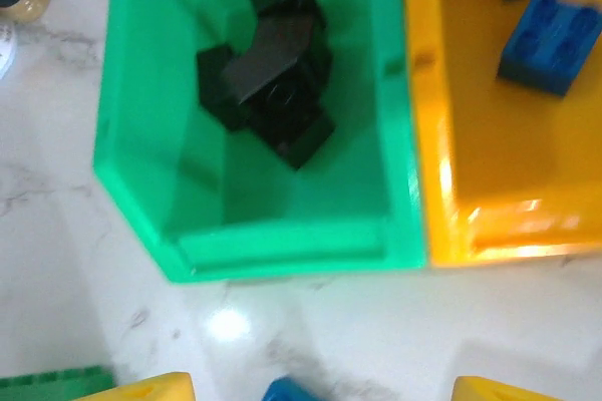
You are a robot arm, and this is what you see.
> What sign is the blue lego seen at (552, 42)'s horizontal offset from centre if leftward counts as positive, negative or positive?
Negative
> The orange bin seen at (532, 174) would end up on which side, right or left, if the picture were turned through 180°?
Left
